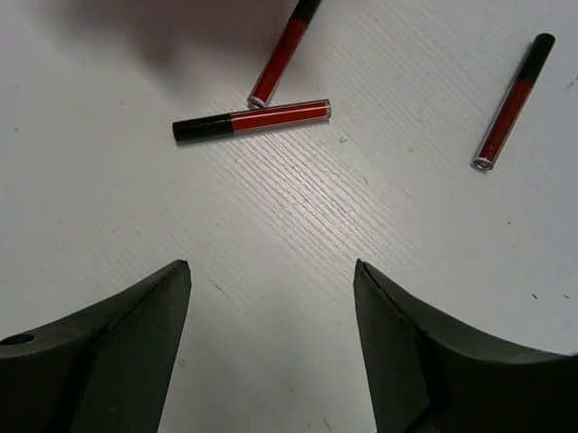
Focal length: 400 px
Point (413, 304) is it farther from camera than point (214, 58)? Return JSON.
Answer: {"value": false}
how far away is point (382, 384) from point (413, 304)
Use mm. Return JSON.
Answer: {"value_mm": 25}
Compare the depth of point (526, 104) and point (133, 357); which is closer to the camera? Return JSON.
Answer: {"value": "point (133, 357)"}
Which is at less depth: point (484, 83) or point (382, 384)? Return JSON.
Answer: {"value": "point (382, 384)"}
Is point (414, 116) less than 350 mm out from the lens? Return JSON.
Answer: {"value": true}
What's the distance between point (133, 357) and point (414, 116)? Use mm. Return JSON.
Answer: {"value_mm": 242}
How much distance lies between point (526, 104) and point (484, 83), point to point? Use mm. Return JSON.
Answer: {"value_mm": 33}
